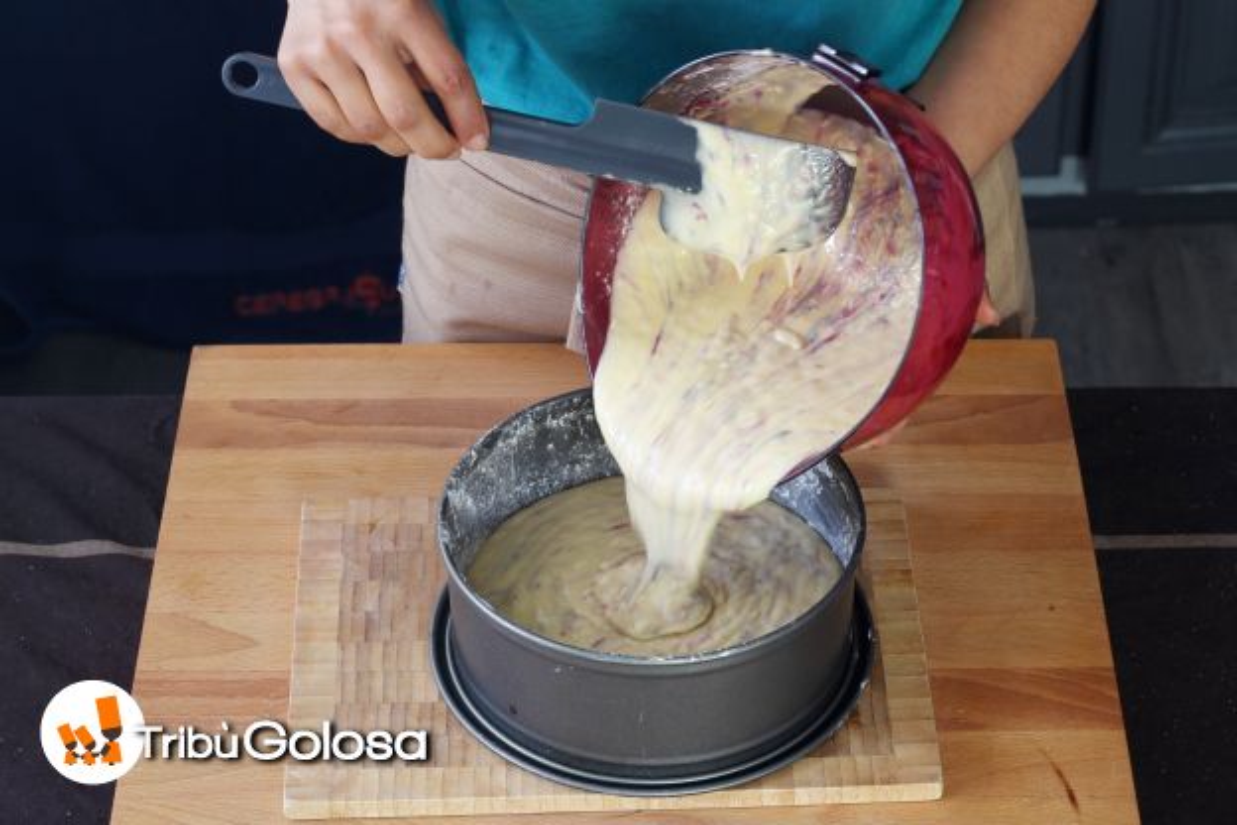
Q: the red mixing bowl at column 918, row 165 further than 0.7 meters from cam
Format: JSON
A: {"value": true}
